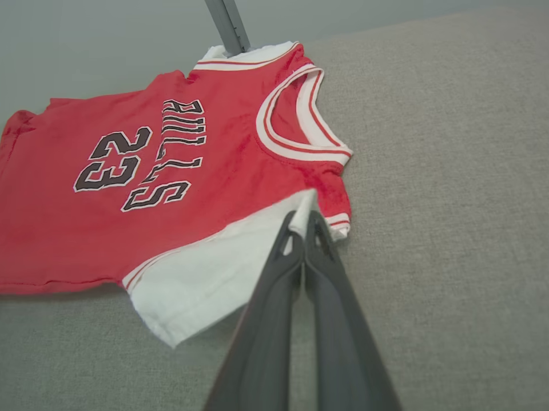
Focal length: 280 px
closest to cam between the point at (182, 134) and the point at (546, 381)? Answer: point at (546, 381)
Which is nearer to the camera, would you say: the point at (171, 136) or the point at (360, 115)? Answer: point at (360, 115)
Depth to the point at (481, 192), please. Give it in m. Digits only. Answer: 0.184
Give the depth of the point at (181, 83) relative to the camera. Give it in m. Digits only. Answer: 0.368
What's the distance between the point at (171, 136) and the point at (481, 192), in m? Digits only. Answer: 0.290
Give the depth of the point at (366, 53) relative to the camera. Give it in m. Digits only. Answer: 0.325
